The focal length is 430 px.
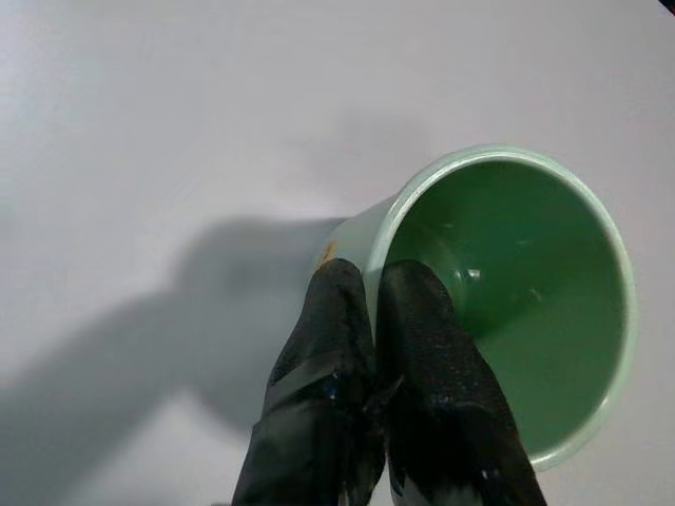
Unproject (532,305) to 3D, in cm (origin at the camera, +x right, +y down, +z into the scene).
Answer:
(6.9, 2.0, 15.0)

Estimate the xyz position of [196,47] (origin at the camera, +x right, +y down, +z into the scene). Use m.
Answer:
(-0.062, -0.088, 0.188)

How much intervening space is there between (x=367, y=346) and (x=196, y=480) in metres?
0.125

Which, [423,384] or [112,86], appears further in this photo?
[112,86]

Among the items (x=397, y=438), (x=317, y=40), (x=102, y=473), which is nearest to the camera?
(x=397, y=438)

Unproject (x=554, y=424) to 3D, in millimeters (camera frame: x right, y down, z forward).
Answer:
(57, 46, 112)

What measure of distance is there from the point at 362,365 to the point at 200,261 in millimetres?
123

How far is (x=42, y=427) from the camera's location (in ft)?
0.463

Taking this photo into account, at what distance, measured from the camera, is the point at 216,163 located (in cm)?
18.1

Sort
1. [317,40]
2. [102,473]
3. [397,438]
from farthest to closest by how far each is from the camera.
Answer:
1. [317,40]
2. [102,473]
3. [397,438]

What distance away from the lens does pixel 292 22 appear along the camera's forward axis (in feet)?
0.689

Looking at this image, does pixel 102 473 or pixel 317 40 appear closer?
pixel 102 473

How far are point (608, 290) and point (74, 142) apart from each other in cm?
18.7

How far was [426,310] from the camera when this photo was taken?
2.74 inches

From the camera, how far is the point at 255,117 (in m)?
0.192

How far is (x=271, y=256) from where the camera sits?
0.595 feet

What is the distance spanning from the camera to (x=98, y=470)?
5.72 inches

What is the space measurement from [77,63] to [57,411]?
0.131 metres

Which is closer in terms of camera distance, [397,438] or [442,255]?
[397,438]

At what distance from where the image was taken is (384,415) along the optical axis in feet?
0.209

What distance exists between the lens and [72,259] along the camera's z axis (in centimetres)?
15.4

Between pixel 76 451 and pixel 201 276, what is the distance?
0.072 metres

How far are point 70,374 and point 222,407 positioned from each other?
0.054m
